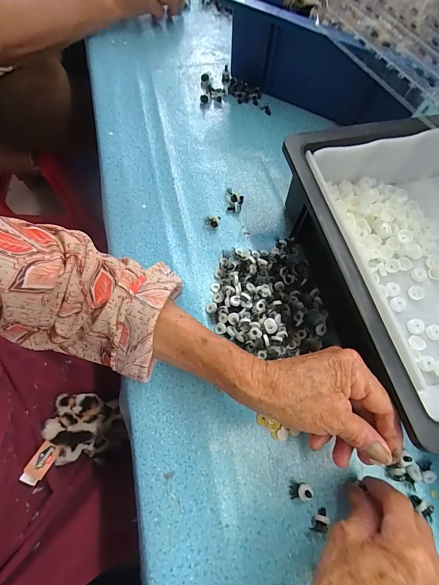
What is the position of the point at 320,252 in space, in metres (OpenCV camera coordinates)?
(0.117, -0.047, 0.349)

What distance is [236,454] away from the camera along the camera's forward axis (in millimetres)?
278

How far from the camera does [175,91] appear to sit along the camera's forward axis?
17.95 inches

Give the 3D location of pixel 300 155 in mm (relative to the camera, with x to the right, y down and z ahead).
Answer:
(84, -142, 312)

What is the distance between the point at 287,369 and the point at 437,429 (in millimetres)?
110

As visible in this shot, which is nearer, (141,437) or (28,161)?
(141,437)

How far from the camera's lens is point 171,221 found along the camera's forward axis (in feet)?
1.224

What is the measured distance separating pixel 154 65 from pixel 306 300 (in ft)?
1.399

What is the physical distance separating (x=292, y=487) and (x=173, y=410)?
0.129 meters

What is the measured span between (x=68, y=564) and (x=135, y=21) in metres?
0.738

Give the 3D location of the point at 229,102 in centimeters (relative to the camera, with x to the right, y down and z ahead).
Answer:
(1.5, -29.5, 46.5)

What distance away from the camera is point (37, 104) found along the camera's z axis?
2.118 ft

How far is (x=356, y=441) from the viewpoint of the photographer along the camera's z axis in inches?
8.96

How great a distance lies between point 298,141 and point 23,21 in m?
0.436

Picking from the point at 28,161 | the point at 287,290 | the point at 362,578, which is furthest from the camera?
the point at 28,161

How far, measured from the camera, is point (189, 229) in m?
0.369

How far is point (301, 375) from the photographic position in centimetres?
22.6

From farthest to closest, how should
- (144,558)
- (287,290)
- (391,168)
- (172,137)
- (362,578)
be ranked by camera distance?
(172,137), (391,168), (287,290), (144,558), (362,578)

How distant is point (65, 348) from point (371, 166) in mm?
405

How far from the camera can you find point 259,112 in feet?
1.517

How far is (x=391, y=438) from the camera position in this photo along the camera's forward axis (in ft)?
0.749

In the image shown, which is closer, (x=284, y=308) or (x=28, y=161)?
(x=284, y=308)

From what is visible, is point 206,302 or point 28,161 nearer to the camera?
point 206,302
